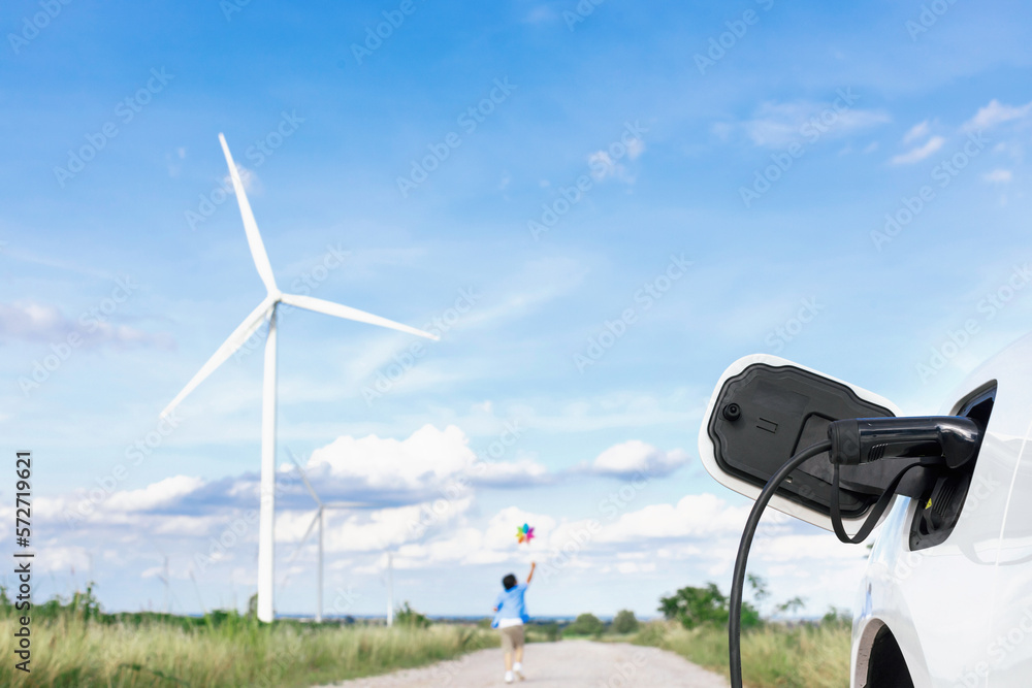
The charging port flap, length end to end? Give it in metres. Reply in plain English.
Approximately 0.25 m.
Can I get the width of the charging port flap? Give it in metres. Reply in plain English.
0.17 m
